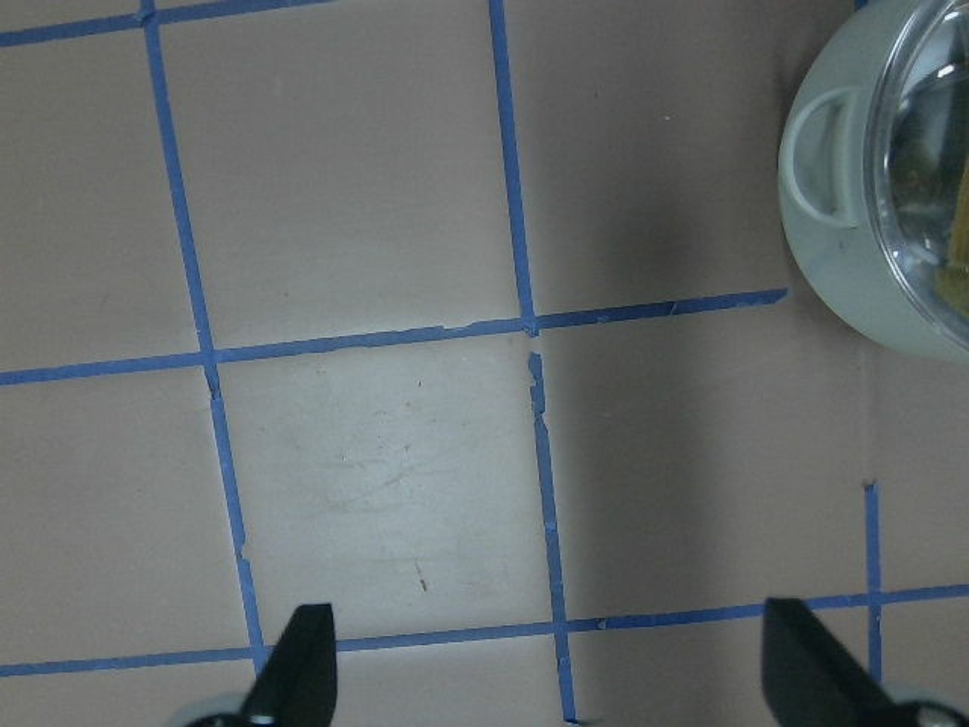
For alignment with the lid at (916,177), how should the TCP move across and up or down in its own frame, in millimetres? 255 mm to the right, then 143 mm up
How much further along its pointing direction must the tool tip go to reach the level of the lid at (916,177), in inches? 11.9 in
